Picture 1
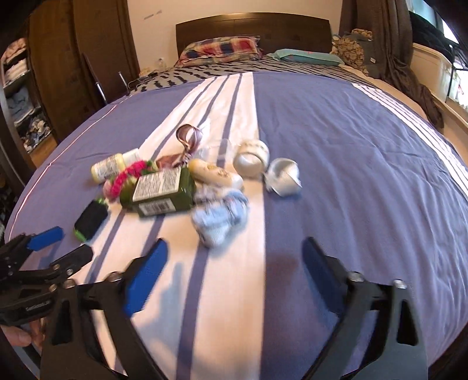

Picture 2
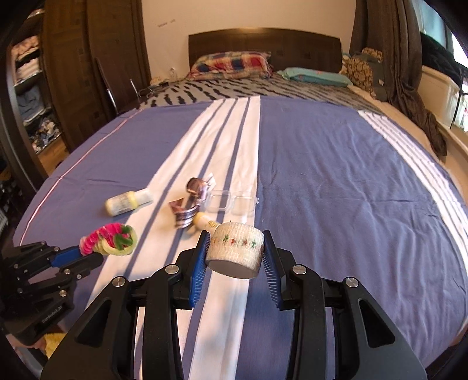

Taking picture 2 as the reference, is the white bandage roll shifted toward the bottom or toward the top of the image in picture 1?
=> Toward the top
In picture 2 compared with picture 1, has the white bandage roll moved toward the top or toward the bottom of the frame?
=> Toward the bottom
